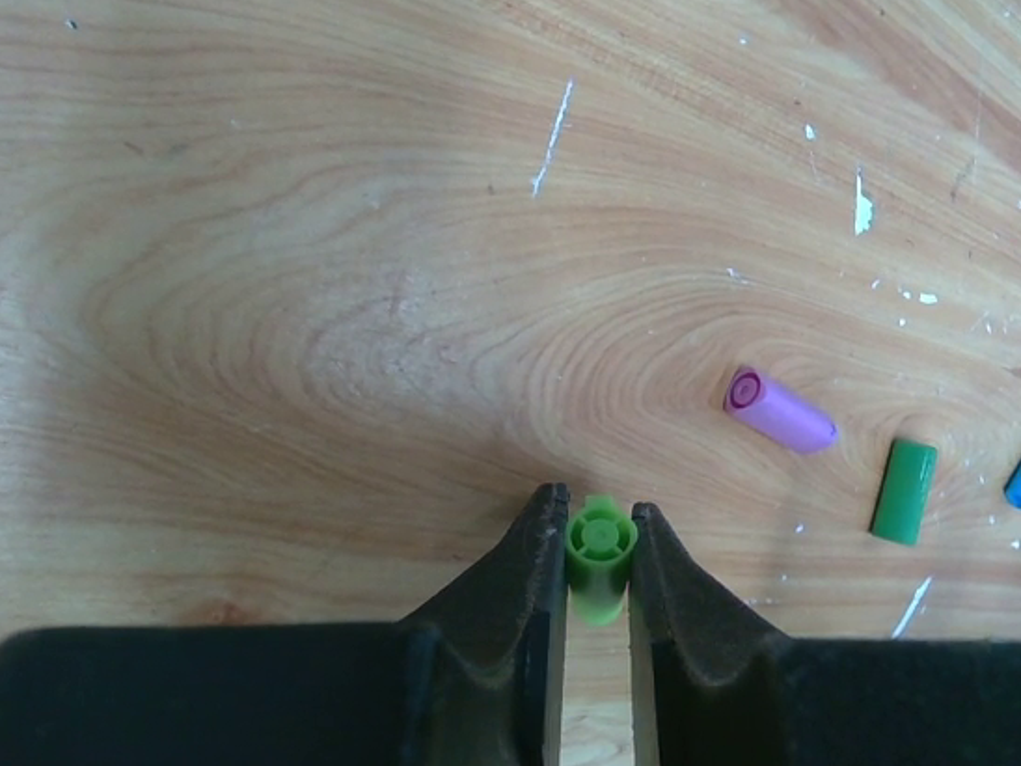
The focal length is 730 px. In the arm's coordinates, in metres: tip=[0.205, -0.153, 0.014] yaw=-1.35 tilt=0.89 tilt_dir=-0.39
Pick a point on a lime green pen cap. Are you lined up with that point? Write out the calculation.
Lime green pen cap: pixel (602, 533)
Where the gripper would land, going straight down: (577, 503)
Gap right in the picture ~ -0.012 m (measured parallel to the ground, though from here the point appears right of the landing spot)
Gap up in the picture ~ 0.004 m
Picture right, in the arm's axes = (cos(yaw), sin(yaw)) = (cos(-1.35), sin(-1.35)) = (0.219, -0.976)
Picture up, in the arm's axes = (-sin(yaw), cos(yaw)) = (0.976, 0.219)
Move = gap right * picture right + gap up * picture up = -0.012 * (0.219, -0.976) + 0.004 * (0.976, 0.219) = (0.001, 0.013) m
New position = tip + move = (0.205, -0.153) + (0.001, 0.013) = (0.206, -0.140) m
Length of the move = sqrt(0.001**2 + 0.013**2) = 0.013 m
Lined up (within 0.02 m)? 0.013 < 0.02, so yes
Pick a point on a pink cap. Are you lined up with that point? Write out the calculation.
Pink cap: pixel (761, 403)
Where the gripper would land, going straight down: (577, 503)
Gap right in the picture ~ 0.042 m
Gap up in the picture ~ 0.020 m
Picture right, in the arm's axes = (cos(yaw), sin(yaw)) = (cos(-1.35), sin(-1.35)) = (0.219, -0.976)
Picture up, in the arm's axes = (-sin(yaw), cos(yaw)) = (0.976, 0.219)
Move = gap right * picture right + gap up * picture up = 0.042 * (0.219, -0.976) + 0.020 * (0.976, 0.219) = (0.029, -0.037) m
New position = tip + move = (0.205, -0.153) + (0.029, -0.037) = (0.234, -0.190) m
Length of the move = sqrt(0.029**2 + (-0.037)**2) = 0.047 m
Lined up (within 0.02 m)? 0.047 >= 0.02, so no
